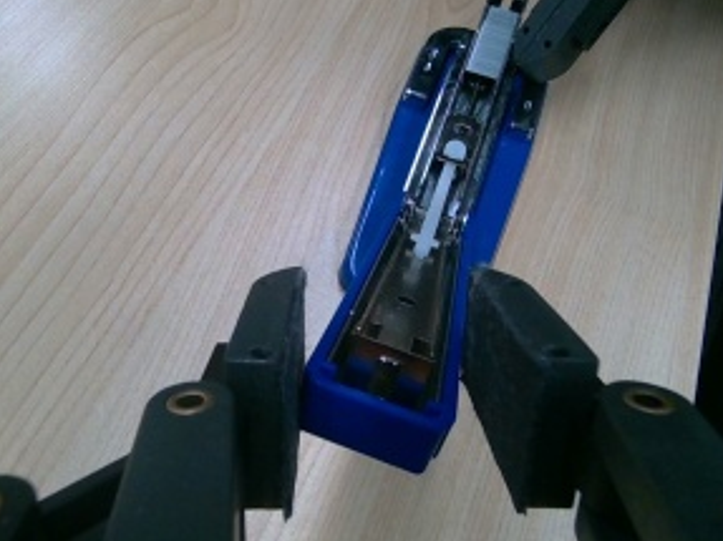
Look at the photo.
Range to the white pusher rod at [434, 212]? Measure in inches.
Around 6.9 inches.
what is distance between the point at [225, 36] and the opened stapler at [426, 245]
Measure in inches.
Around 6.2 inches.
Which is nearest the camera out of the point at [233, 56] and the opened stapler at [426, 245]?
The opened stapler at [426, 245].
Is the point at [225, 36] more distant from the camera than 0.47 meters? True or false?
False.
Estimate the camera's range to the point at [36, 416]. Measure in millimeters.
Around 169 millimeters.
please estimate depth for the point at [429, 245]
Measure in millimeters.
Around 160 millimeters.
